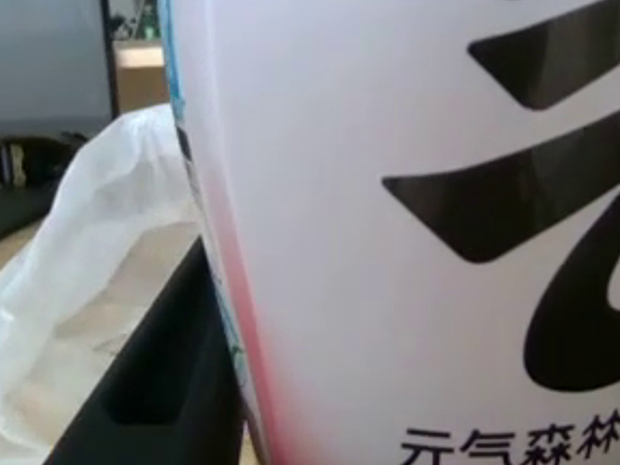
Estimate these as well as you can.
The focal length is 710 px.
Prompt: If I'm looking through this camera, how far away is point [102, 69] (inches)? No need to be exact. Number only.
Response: 29

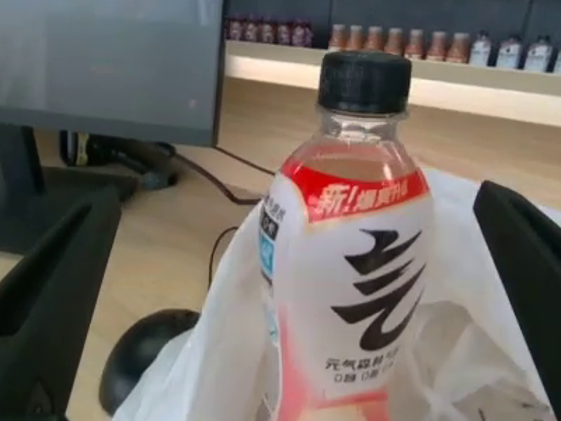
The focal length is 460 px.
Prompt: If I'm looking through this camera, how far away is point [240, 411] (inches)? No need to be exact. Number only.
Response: 8

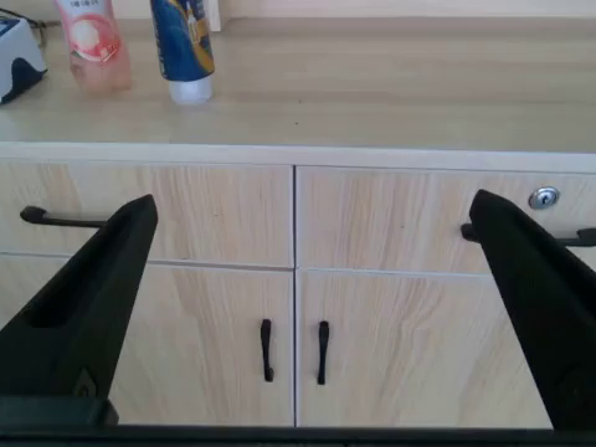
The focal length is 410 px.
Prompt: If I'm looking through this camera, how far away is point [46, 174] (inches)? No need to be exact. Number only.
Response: 15

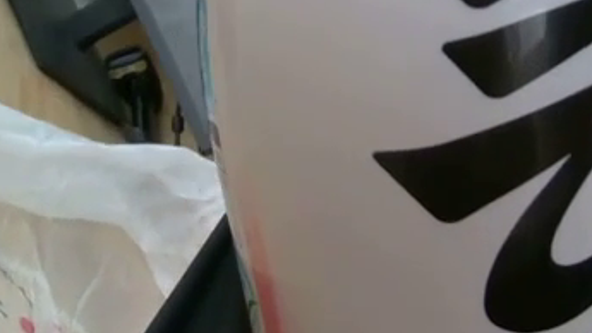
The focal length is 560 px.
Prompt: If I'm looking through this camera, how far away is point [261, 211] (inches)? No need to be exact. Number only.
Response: 3

